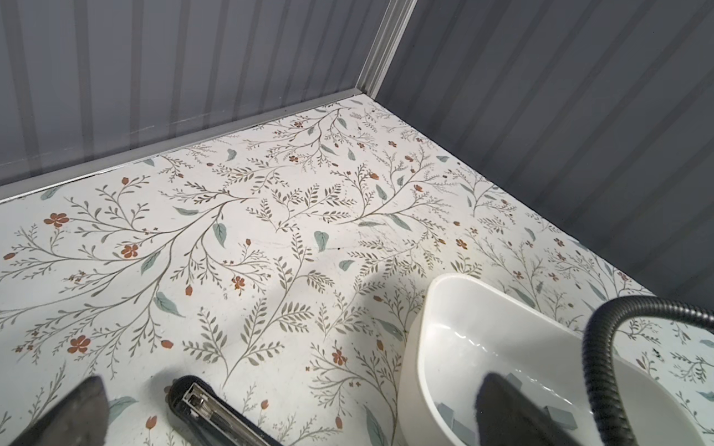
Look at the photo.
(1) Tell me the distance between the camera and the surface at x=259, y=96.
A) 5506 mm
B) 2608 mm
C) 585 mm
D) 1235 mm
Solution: C
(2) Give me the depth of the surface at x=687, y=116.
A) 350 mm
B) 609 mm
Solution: B
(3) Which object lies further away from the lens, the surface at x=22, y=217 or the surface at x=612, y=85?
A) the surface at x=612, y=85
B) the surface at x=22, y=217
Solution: A
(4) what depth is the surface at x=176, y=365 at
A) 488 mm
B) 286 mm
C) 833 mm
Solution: B
